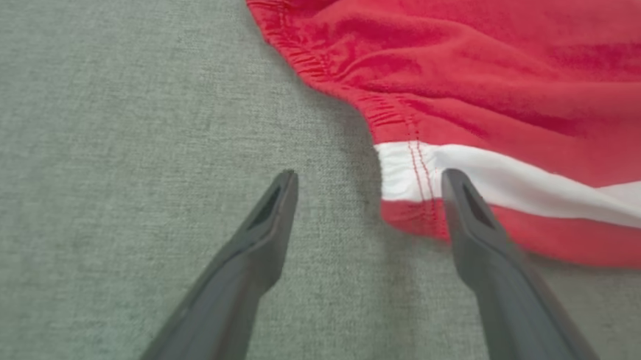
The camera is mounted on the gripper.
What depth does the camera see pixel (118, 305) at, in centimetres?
11.7 centimetres
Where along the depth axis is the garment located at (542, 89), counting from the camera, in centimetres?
13.8 centimetres
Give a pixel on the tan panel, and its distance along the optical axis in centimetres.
I don't see any tan panel in this image.
